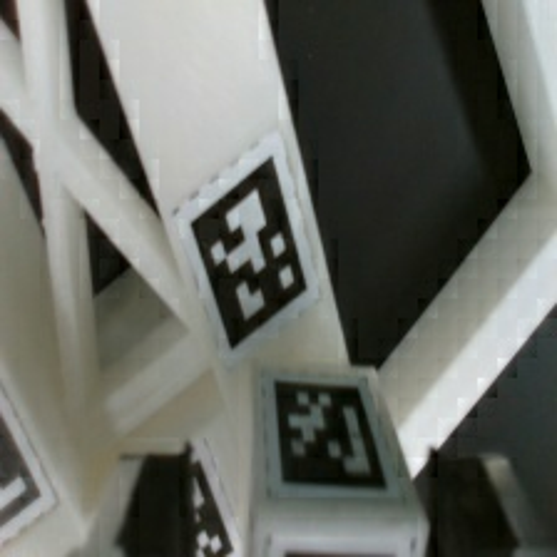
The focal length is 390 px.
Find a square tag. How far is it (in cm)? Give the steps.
Pixel: (242, 234)
Opposite edges: (195, 263), (302, 228)
Apparent span = √((302 - 195)² + (263 - 228)²) = 113 px
Actual span ≈ 2.4 cm
Depth = focal length × actual span / apparent span = 390 × 2.4 / 113 = 8.3 cm
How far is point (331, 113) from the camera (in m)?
0.18
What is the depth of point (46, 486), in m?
0.10
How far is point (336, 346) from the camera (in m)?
0.10
